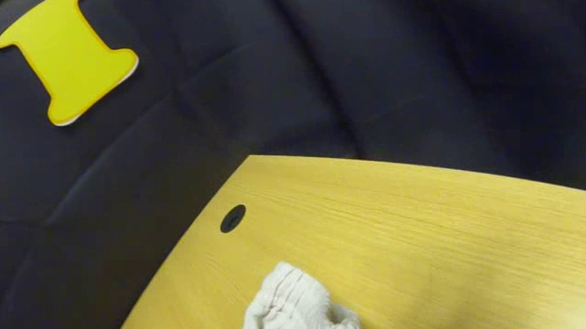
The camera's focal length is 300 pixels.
Question: At what distance from the camera does the surface at (122, 182) appear?
Answer: 42.4 cm

Question: 6 cm: is the surface at (581, 217) farther than that from the camera?
Answer: yes

Question: Please report the distance between the lens and the surface at (146, 131).
Answer: 44.4 cm

Question: What is the depth value of the surface at (144, 42)?
Answer: 40.0 cm

Question: How far off is the surface at (581, 217) from the surface at (212, 89)?
Answer: 55.8 cm

Question: I need to know which of the surface at (212, 89) and the surface at (399, 171) is farther from the camera.
Answer: the surface at (212, 89)

Question: Find the distance between the surface at (174, 47) and the camera.
Answer: 44.2 cm

